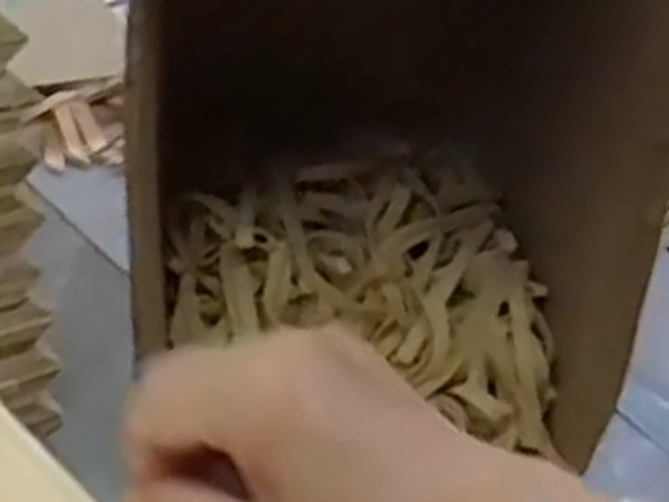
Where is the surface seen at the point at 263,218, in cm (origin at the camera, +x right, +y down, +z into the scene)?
(-4.7, -2.1, 77.6)

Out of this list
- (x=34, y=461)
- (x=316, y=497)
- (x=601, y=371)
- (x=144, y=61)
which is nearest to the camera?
(x=316, y=497)

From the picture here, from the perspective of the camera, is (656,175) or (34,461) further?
(656,175)

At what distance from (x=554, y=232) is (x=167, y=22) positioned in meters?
0.265

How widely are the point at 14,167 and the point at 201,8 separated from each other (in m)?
0.133

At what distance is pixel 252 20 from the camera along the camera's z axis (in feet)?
2.148

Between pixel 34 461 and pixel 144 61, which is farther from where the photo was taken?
pixel 144 61

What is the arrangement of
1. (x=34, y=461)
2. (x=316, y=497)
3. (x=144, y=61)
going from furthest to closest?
1. (x=144, y=61)
2. (x=34, y=461)
3. (x=316, y=497)

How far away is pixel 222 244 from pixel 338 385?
37.3cm

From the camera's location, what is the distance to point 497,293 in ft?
2.386

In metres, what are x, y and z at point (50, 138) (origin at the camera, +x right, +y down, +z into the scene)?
(-0.252, -0.100, 1.041)

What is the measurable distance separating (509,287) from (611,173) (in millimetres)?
115

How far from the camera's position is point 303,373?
14.21 inches

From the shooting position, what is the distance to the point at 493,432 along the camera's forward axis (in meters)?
0.707

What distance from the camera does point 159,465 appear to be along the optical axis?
14.70 inches

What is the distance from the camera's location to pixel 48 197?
1001 millimetres

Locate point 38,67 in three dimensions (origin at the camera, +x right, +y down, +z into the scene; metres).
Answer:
(-0.332, -0.206, 1.316)

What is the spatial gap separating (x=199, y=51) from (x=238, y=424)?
35.9 cm

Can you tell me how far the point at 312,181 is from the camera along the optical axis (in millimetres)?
771

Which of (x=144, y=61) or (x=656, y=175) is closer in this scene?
(x=144, y=61)

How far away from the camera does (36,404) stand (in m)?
0.703

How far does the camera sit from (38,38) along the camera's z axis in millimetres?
1308

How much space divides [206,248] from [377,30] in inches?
6.87
